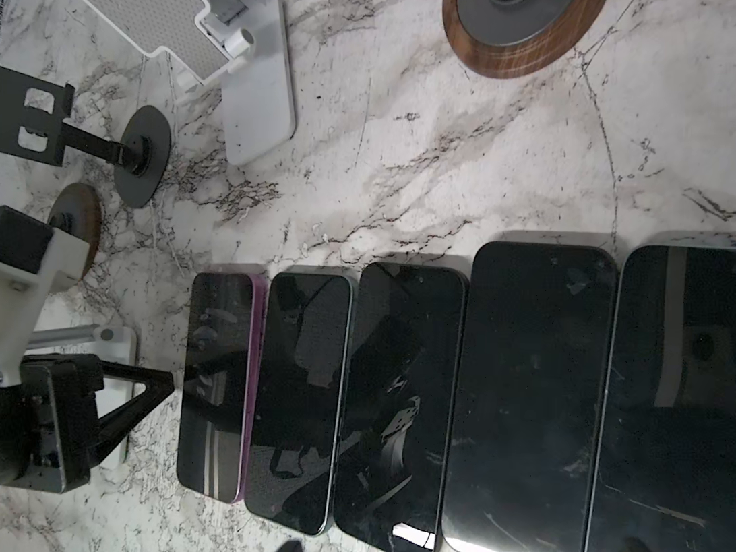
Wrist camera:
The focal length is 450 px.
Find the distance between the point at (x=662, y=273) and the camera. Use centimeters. 16.9 cm, roughly.
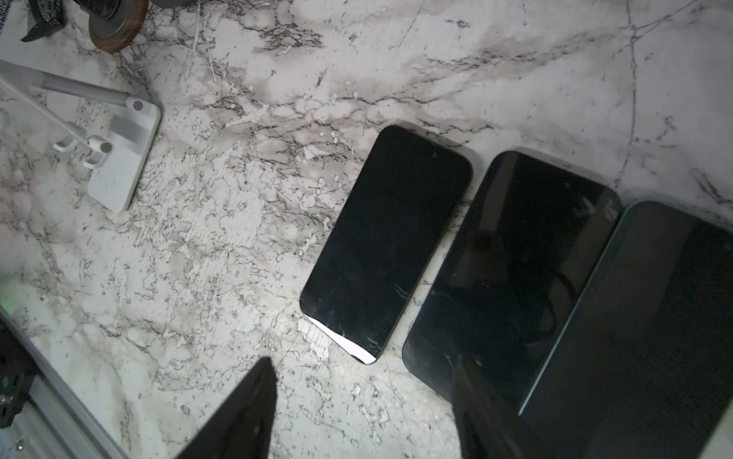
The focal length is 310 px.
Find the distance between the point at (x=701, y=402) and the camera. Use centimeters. 15.5 cm, roughly.
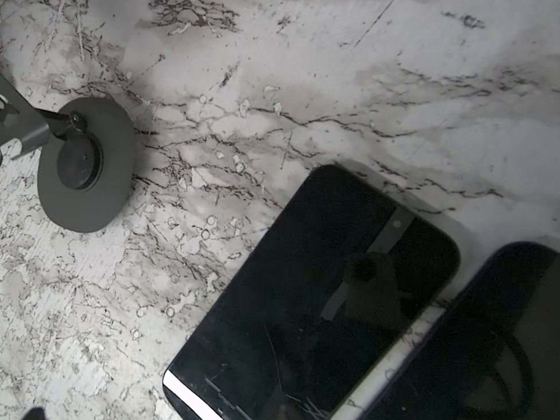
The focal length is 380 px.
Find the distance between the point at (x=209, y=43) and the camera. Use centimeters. 23.3 cm, roughly.
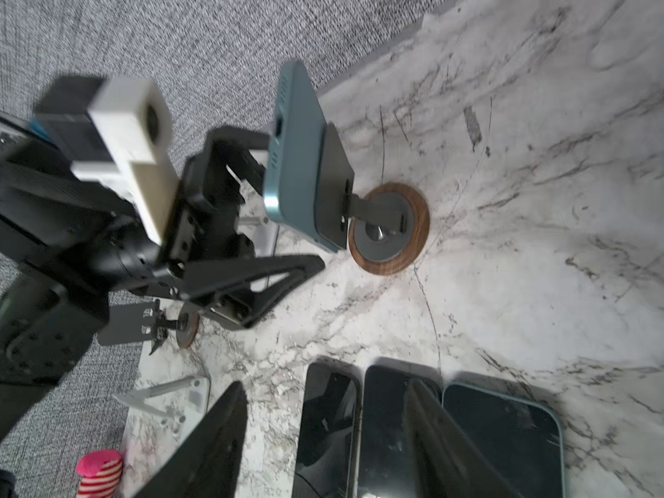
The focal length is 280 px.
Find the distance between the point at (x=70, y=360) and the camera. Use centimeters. 21.0 cm, roughly.
